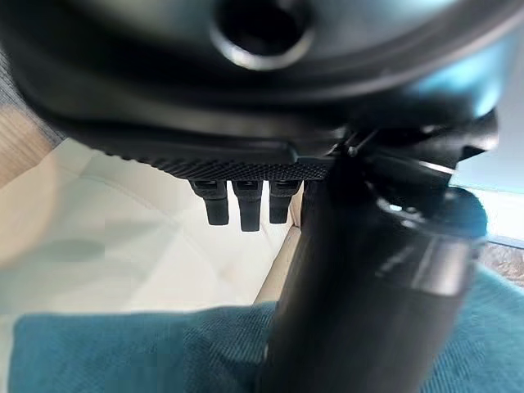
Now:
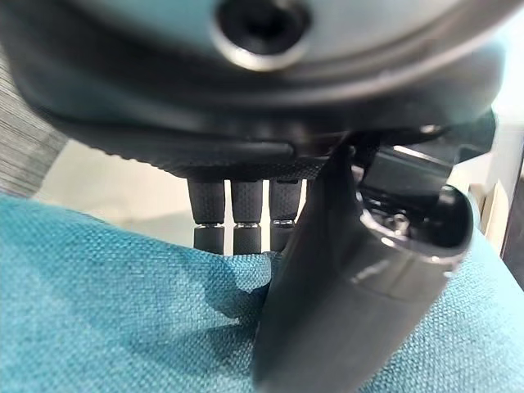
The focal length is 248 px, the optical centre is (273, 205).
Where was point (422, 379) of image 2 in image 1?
out of view
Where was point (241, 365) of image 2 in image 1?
out of view
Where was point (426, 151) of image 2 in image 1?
moved
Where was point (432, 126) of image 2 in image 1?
on the gripper
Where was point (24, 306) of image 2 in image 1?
out of view
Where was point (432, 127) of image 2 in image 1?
on the gripper
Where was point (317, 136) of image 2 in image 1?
on the gripper
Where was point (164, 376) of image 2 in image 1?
out of view
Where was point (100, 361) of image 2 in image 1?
out of view
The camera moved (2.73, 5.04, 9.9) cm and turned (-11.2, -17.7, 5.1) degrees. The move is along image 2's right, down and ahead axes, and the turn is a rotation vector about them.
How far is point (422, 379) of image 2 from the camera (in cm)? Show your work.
Same point in image 1: out of view, so can't triangulate
Depth: about 8.3 cm
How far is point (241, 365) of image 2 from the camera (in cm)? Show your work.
Same point in image 1: out of view, so can't triangulate
Depth: about 8.7 cm
